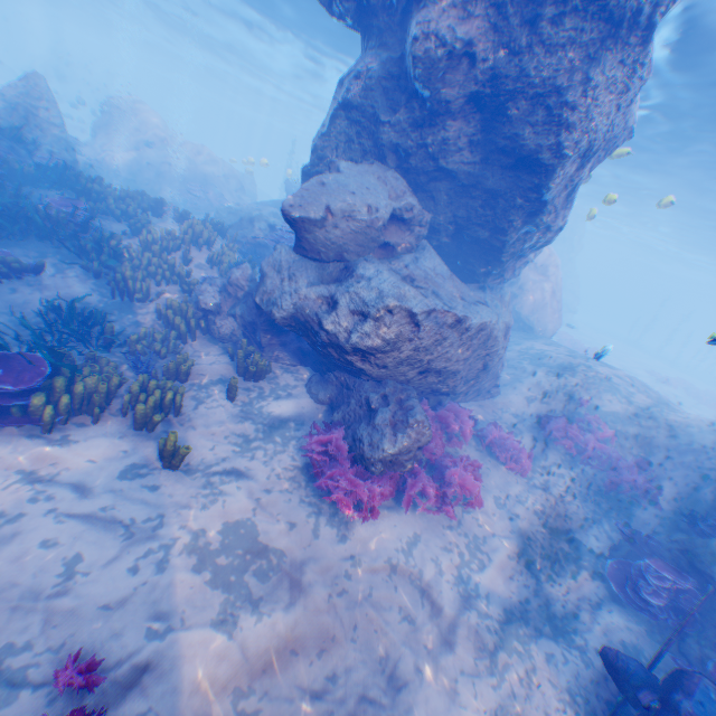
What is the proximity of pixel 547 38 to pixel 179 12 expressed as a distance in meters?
34.9

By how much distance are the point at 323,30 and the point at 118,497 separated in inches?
1065

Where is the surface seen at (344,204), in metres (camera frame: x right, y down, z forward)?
(-0.30, -3.32, 7.72)

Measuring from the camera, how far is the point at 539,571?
284 inches

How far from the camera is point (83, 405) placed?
6.02 metres

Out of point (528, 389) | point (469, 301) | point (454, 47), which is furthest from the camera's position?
point (528, 389)

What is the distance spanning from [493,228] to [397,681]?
9570 mm

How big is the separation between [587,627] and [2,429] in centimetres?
1018

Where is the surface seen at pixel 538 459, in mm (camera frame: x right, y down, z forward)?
(5295, 2967, 10492)

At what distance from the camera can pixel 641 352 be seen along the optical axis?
45406 mm

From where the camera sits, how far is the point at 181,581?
4309mm

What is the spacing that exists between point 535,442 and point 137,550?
34.5 feet

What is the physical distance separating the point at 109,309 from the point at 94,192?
5.88 m

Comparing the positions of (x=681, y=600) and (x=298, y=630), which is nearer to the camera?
(x=298, y=630)

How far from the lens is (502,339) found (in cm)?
1018

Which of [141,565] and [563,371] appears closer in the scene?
[141,565]

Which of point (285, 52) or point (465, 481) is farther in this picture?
point (285, 52)

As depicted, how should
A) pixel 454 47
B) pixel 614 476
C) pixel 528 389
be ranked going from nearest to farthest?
pixel 454 47
pixel 614 476
pixel 528 389

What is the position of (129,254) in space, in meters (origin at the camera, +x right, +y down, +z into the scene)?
(-6.49, -2.94, 10.16)

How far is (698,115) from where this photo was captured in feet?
50.9

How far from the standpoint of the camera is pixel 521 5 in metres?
6.57

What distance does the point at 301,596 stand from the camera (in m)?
4.82

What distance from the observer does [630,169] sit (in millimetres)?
24547
